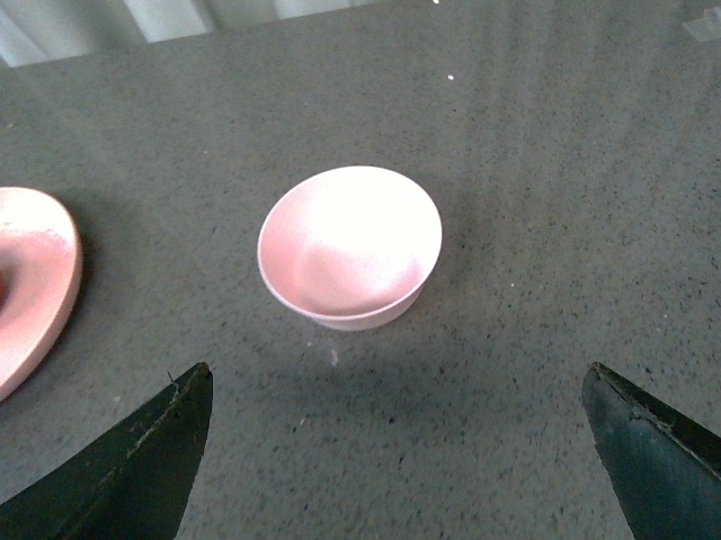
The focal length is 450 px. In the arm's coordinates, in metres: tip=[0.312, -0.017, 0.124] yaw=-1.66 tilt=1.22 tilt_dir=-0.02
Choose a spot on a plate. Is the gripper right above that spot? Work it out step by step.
Plate: pixel (41, 255)
Spot straight below the gripper: (426, 527)
Offset right in the picture: about -0.304 m
Offset up in the picture: about 0.200 m
Picture right, in the arm's axes = (cos(yaw), sin(yaw)) = (cos(-1.66), sin(-1.66)) = (-0.089, -0.996)
Picture up, in the arm's axes = (-sin(yaw), cos(yaw)) = (0.996, -0.089)
Move = offset right * picture right + offset up * picture up = -0.304 * (-0.089, -0.996) + 0.200 * (0.996, -0.089) = (0.226, 0.285) m
New position = tip + move = (0.312, -0.017) + (0.226, 0.285) = (0.538, 0.268) m
Distance to move = sqrt(0.226^2 + 0.285^2) = 0.364 m
Lined up (within 0.02 m)? 0.364 >= 0.02, so no
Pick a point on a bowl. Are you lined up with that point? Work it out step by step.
Bowl: pixel (349, 242)
Spot straight below the gripper: (426, 527)
Offset right in the picture: about -0.042 m
Offset up in the picture: about 0.189 m
Picture right, in the arm's axes = (cos(yaw), sin(yaw)) = (cos(-1.66), sin(-1.66)) = (-0.089, -0.996)
Picture up, in the arm's axes = (-sin(yaw), cos(yaw)) = (0.996, -0.089)
Move = offset right * picture right + offset up * picture up = -0.042 * (-0.089, -0.996) + 0.189 * (0.996, -0.089) = (0.192, 0.025) m
New position = tip + move = (0.312, -0.017) + (0.192, 0.025) = (0.504, 0.008) m
Distance to move = sqrt(0.192^2 + 0.025^2) = 0.194 m
Lined up (within 0.02 m)? 0.194 >= 0.02, so no
